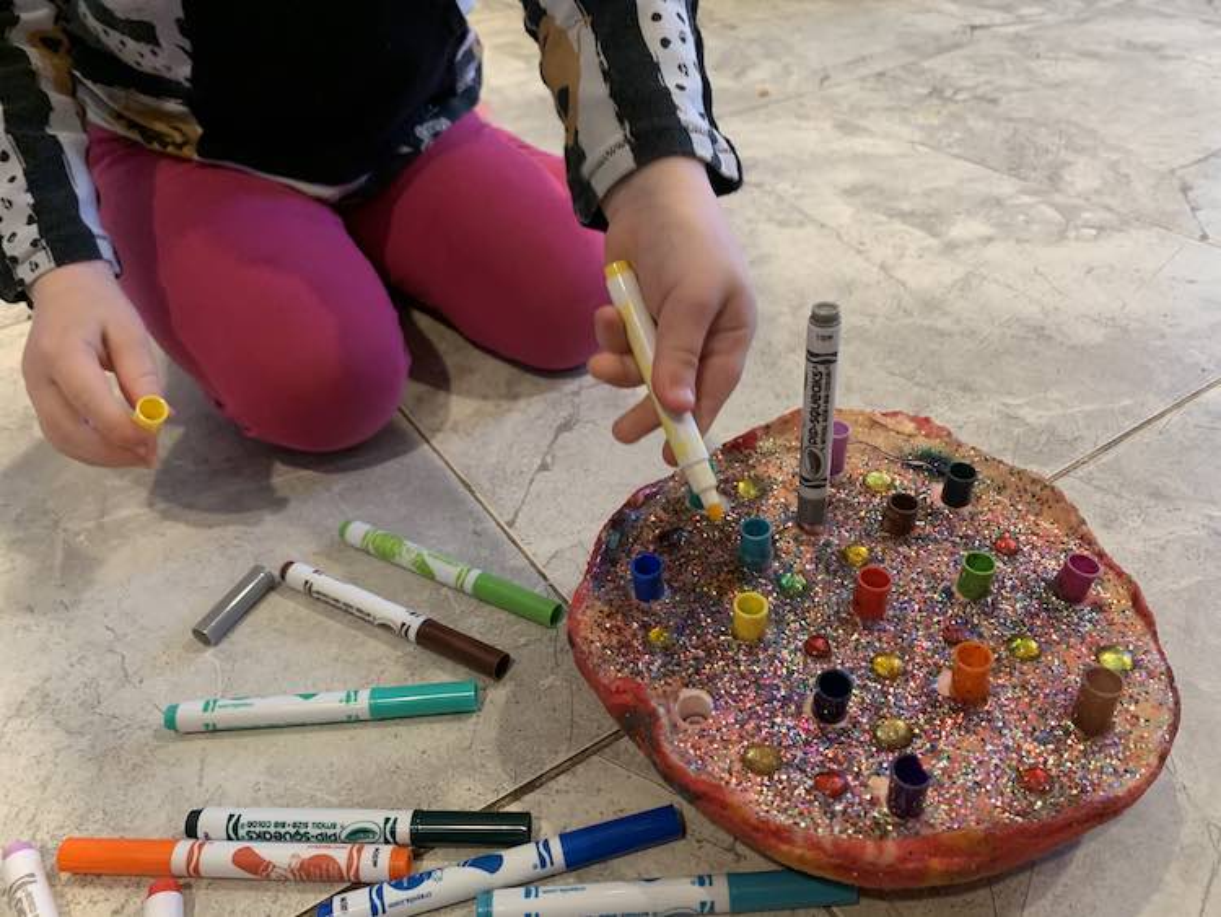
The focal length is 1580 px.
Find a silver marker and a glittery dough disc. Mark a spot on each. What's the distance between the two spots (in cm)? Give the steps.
Silver marker: at (818, 414), depth: about 56.8 cm
Glittery dough disc: at (910, 631), depth: about 57.0 cm
Difference across the image: about 8.5 cm
Depth difference = 57.0 - 56.8 = 0.2 cm
Straight-line distance = sqrt(difference across the image^2 + depth difference^2) = sqrt(8.5^2 + 0.2^2) = 8.5 cm
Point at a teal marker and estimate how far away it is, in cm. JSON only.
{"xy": [321, 707], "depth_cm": 60.4}
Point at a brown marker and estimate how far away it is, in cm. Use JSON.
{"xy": [398, 619], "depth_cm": 63.9}
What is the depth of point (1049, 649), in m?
0.56
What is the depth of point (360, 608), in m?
0.65
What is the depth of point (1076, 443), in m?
0.72
